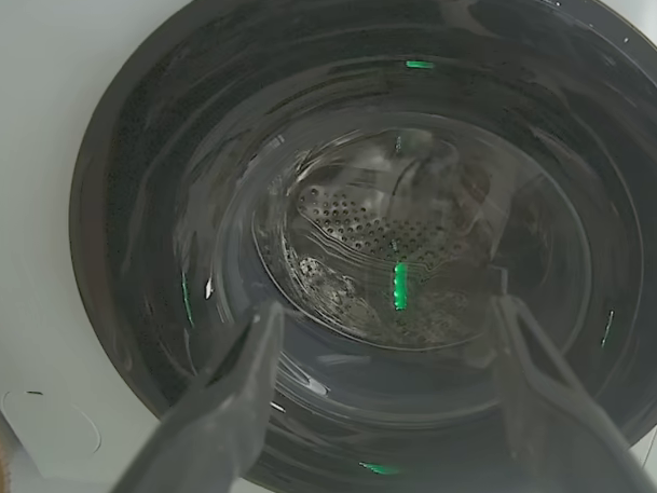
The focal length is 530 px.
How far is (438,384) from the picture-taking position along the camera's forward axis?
509mm

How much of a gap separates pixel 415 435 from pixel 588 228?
0.26 m

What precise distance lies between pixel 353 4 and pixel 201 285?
25.3 cm

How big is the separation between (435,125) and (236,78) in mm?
136

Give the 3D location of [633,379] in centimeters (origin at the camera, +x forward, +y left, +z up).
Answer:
(39.7, -24.8, -10.8)

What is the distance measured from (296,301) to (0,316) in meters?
0.29

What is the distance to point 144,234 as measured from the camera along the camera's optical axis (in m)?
0.42

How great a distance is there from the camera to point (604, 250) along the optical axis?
374 millimetres

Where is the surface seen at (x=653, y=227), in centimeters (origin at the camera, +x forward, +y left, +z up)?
(34.6, -22.7, 1.5)

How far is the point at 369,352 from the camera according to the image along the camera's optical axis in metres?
0.54

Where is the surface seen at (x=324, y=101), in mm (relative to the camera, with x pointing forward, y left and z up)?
(362, 2, 96)

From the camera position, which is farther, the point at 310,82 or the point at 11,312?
the point at 11,312

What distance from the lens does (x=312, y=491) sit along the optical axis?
0.52 metres

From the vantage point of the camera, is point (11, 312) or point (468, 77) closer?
point (468, 77)

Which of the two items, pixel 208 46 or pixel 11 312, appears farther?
pixel 11 312

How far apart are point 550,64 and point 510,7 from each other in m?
0.04

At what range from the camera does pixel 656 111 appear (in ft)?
1.00

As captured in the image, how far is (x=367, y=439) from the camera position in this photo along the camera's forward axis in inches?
20.10

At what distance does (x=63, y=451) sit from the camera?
655 mm

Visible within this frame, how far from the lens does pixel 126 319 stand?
46.1cm

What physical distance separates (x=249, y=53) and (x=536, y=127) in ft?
0.62
